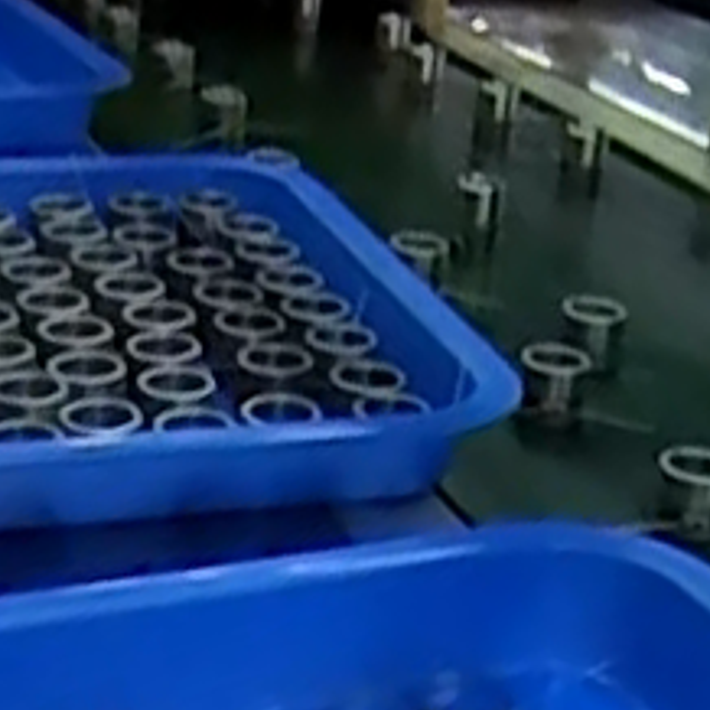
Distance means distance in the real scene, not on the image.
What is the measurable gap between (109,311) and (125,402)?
0.088m

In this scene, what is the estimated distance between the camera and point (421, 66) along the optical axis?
3.668 feet

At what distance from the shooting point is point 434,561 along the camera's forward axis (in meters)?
0.472

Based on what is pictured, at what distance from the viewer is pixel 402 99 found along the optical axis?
3.765 ft

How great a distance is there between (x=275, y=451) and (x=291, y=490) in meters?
0.019

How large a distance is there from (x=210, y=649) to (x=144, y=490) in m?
0.100

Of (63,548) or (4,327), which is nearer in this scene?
(63,548)

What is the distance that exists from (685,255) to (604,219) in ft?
0.148

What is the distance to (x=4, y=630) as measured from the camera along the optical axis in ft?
1.412

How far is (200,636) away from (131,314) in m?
0.217

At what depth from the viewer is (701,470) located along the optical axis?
0.584 m

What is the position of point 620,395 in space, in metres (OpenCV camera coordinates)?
(0.099, 0.015, 0.693)

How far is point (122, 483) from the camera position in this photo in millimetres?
533

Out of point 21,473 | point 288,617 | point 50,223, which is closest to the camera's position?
point 288,617

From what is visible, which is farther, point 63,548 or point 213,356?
point 213,356

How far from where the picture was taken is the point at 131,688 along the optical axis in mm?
433

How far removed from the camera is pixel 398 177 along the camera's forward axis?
1.044 metres

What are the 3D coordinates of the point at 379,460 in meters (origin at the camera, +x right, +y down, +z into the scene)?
(0.007, 0.032, 0.559)

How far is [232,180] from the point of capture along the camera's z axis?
77.6 centimetres

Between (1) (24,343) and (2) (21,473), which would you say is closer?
(2) (21,473)

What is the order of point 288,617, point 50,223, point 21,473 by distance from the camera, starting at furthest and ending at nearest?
point 50,223 → point 21,473 → point 288,617

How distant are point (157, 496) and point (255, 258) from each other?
179mm

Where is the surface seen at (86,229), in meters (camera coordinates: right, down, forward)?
(-0.101, -0.047, 0.713)
